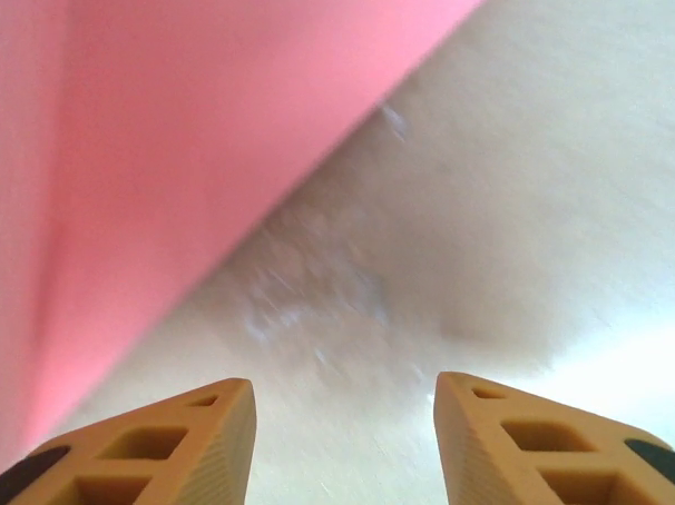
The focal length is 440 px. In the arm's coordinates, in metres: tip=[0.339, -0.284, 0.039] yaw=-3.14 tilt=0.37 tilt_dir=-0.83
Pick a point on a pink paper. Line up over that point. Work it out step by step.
Pink paper: at (214, 82)
Going straight down, the gripper lands at: (363, 348)
Offset right in the image ≈ -0.038 m
Offset up in the image ≈ 0.068 m
Image right, in the arm's axes = (cos(yaw), sin(yaw)) = (cos(-3.14), sin(-3.14)) = (-1.000, -0.002)
Image up, in the arm's axes = (-sin(yaw), cos(yaw)) = (0.002, -1.000)
Move = offset right · image right + offset up · image up = -0.038 · (-1.000, -0.002) + 0.068 · (0.002, -1.000) = (0.038, -0.068) m
New position = tip + move = (0.339, -0.284) + (0.038, -0.068) = (0.377, -0.352) m
Distance to move = √(0.038² + (-0.068)²) = 0.078 m
Lined up to begin with (within 0.02 m)? 0.078 ≥ 0.02, so no
